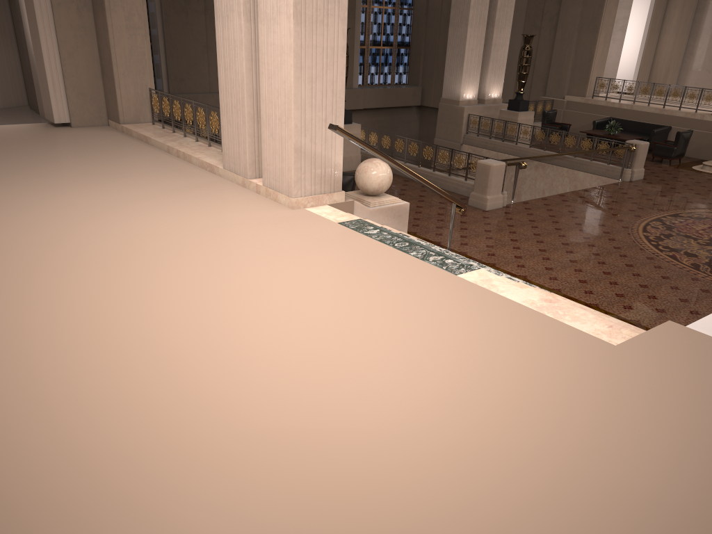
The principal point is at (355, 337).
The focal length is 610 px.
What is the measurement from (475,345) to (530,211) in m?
7.54

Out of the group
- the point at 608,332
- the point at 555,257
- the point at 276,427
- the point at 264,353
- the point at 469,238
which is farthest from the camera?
the point at 469,238

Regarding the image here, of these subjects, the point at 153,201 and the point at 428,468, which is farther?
the point at 153,201

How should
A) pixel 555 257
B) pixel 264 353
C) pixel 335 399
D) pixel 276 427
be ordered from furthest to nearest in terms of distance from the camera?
pixel 555 257, pixel 264 353, pixel 335 399, pixel 276 427

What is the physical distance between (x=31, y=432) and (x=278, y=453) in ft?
4.27

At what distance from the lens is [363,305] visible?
4.79m

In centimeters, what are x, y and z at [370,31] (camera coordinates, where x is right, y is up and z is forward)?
(55, 1133, 2270)

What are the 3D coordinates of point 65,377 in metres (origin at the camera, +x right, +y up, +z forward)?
(-1.75, -0.24, 3.68)

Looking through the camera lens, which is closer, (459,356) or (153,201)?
(459,356)

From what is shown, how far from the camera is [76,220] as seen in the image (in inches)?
251

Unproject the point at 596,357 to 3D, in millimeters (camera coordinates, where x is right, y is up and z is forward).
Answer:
(1648, -135, 4202)

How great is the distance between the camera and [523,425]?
3445 millimetres

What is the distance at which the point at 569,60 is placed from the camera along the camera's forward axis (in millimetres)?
18979

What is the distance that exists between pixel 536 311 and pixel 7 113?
16255 millimetres

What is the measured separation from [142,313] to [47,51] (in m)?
8.52

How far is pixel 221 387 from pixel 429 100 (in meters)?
22.9

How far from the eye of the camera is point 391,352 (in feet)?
13.5

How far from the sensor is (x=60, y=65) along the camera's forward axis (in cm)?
1072

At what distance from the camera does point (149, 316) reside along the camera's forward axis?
4457 mm

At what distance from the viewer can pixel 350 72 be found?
22.1 meters

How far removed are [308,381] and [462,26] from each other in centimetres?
1525

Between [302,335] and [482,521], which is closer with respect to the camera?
[482,521]

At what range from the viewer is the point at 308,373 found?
3.85m
